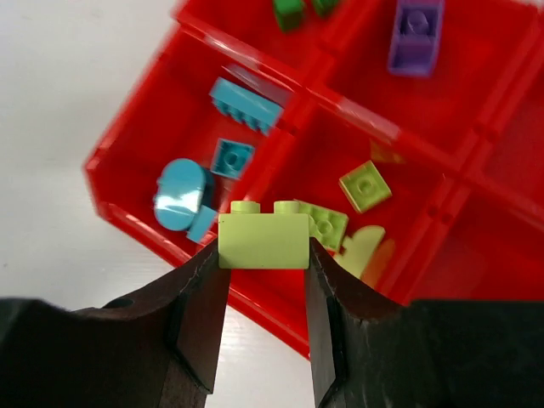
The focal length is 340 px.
Which lies at a shorter distance from the camera: the spot at pixel (354, 175) or the spot at pixel (19, 53)?
A: the spot at pixel (354, 175)
B: the spot at pixel (19, 53)
Answer: A
Which lies at a shorter distance from the camera: the spot at pixel (517, 223) or the spot at pixel (462, 253)?
A: the spot at pixel (462, 253)
B: the spot at pixel (517, 223)
Answer: B
Which lies at a shorter distance from the camera: the spot at pixel (349, 91) or the spot at pixel (266, 319)?
A: the spot at pixel (349, 91)
B: the spot at pixel (266, 319)
Answer: B
How far is the spot at pixel (241, 69) from me, looking through this camera?
A: 58 millimetres
B: 122 millimetres
C: 256 millimetres
Answer: C
